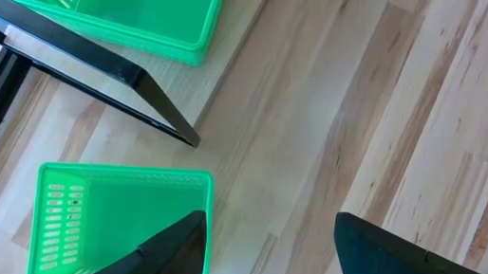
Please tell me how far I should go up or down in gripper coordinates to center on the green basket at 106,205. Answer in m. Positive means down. 0.082
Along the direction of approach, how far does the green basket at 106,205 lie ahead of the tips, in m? 0.186
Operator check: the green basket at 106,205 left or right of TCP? left
